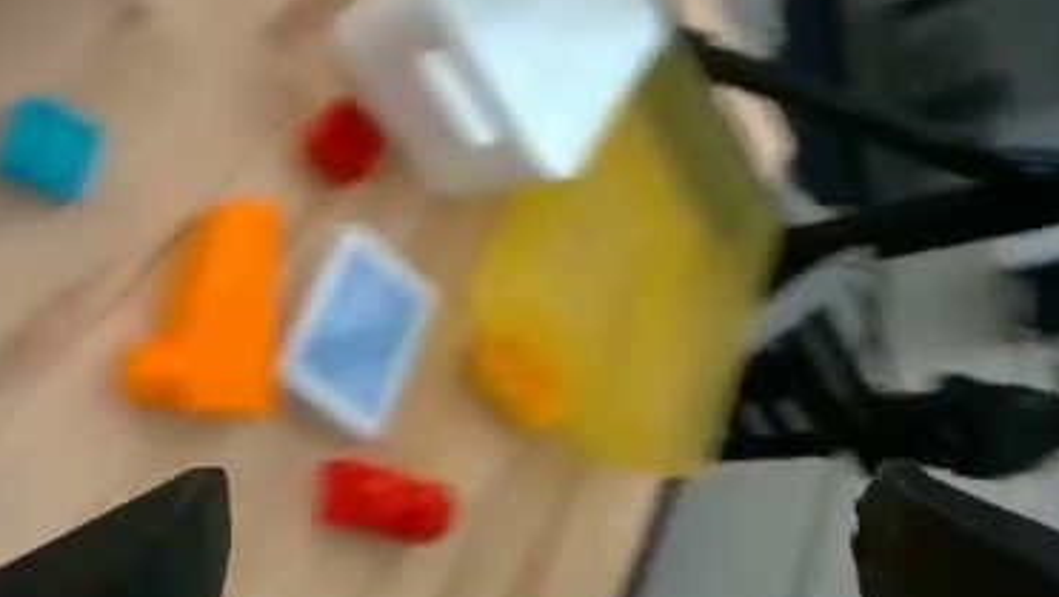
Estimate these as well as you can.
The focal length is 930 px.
Imagine wiping the image blank with a sideways stroke beginning at the right border. Does the red block seen at (343, 141) vanish ahead of the centre point?
Answer: No
Suppose the image is rotated so its left edge becomes the top edge. Would the red block seen at (343, 141) be below or above the blue block seen at (52, 144)?
Answer: Below
With pixel columns counted from the left edge, is the centre column minus the blue block seen at (52, 144)'s column positive or negative?
Answer: Positive
